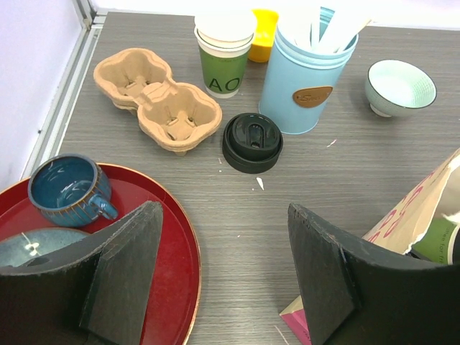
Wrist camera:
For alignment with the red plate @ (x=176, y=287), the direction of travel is left.
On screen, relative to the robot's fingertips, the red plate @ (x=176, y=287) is lower.
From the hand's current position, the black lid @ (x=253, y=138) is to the right.
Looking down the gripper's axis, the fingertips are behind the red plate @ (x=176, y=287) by 2.9 centimeters.
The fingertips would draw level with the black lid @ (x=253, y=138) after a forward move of 21.5 centimeters.
